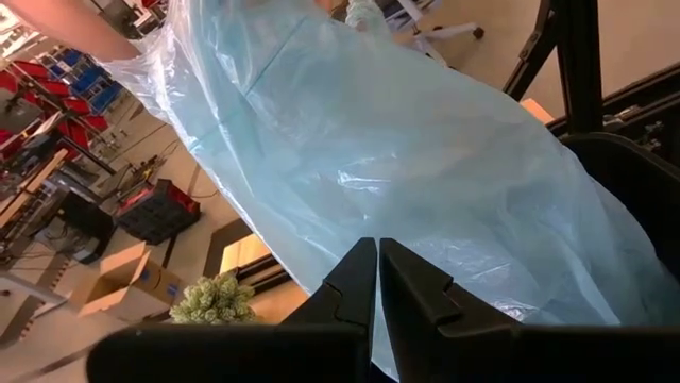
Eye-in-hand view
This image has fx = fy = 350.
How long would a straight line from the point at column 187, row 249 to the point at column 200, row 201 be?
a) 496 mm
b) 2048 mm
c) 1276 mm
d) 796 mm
a
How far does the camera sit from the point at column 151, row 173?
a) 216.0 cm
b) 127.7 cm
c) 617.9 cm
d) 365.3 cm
d
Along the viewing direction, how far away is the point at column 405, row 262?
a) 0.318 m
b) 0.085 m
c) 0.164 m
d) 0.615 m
b
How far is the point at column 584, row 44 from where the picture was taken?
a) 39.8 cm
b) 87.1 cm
a
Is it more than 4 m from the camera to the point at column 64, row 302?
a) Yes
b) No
b
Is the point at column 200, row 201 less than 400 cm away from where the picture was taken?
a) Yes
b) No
a
